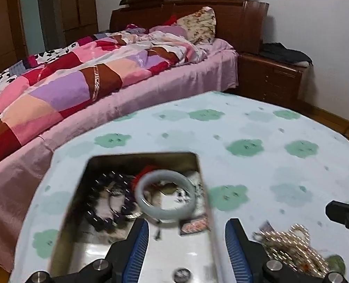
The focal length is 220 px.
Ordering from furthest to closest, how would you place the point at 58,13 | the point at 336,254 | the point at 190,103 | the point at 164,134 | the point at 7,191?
1. the point at 58,13
2. the point at 7,191
3. the point at 190,103
4. the point at 164,134
5. the point at 336,254

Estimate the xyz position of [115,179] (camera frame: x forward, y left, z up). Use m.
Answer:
(0.285, 0.082, -0.050)

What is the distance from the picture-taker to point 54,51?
1779 mm

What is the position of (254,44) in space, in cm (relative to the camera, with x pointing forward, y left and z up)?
(154.5, -63.2, 80.8)

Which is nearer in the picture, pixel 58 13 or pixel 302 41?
pixel 302 41

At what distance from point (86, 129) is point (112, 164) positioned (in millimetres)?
610

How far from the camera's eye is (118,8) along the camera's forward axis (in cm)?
263.9

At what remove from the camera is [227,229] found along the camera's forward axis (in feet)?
0.35

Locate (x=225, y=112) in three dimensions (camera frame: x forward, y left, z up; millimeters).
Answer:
(437, -104, 62)

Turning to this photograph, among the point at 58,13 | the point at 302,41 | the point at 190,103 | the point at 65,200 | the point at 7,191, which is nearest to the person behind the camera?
the point at 65,200

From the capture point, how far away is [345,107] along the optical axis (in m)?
1.43

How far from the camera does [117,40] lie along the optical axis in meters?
1.43

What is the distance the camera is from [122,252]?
83 mm

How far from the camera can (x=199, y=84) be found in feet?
4.31

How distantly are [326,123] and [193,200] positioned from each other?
6.103 feet

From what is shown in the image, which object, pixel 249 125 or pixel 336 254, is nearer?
pixel 336 254

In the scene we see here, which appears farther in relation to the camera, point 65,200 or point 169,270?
point 65,200

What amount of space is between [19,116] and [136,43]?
1.03 m

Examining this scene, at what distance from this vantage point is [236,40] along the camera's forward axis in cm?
162.0

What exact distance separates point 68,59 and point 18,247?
3.640 ft

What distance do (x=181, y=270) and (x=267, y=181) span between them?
7.00 inches

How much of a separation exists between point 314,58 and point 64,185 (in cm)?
194.7

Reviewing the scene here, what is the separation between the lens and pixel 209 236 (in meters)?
0.21
